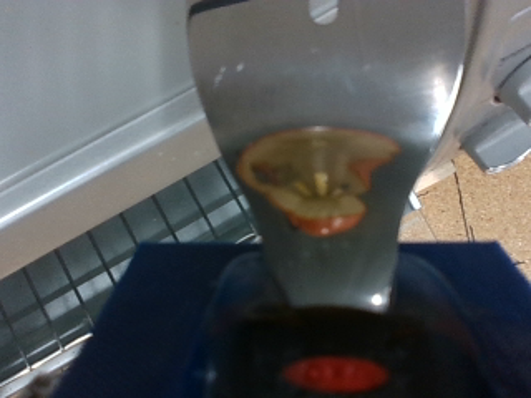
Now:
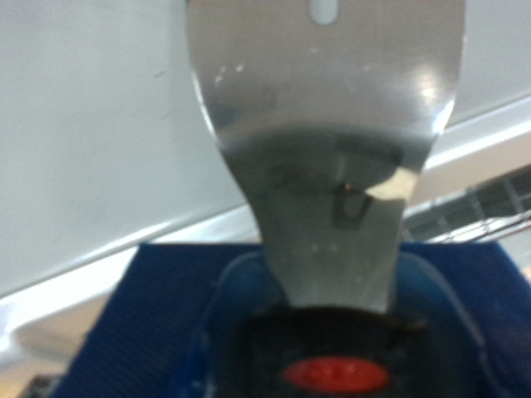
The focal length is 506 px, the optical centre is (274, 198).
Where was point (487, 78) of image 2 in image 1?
[40, 138]
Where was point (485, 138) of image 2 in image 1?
[45, 196]
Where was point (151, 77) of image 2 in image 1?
out of view
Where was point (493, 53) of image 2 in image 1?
[45, 113]
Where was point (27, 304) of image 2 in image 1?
out of view
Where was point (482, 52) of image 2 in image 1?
[34, 113]
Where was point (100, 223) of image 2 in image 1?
out of view
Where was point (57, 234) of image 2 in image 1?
out of view
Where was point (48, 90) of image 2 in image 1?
out of view
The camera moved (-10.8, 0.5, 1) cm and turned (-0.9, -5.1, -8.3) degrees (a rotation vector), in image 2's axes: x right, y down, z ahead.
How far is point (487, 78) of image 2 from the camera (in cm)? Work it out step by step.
Same point in image 1: (40, 138)
Lens distortion: small
Without the rotation = (40, 138) rotated by (0.9, 5.1, 8.3) degrees = (103, 103)
Parallax in x = 103 - 487 = -384 px
Pixels from centre = 103 - 274 = -171 px
Depth = (focal length * move right - pixels from centre * move ahead) / parallax = (506 * (-10.8) - (-171) * 1) / (-384) = (-5464.8 - (-171)) / (-384) = -5293.8 / (-384) = 13.8 cm
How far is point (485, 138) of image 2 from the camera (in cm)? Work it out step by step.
Same point in image 1: (45, 196)
Lens distortion: small
Without the rotation = (45, 196) rotated by (0.9, 5.1, 8.3) degrees = (100, 160)
Parallax in x = 100 - 485 = -385 px
Pixels from centre = 100 - 274 = -174 px
Depth = (focal length * move right - pixels from centre * move ahead) / parallax = (506 * (-10.8) - (-174) * 1) / (-385) = (-5464.8 - (-174)) / (-385) = -5290.8 / (-385) = 13.7 cm
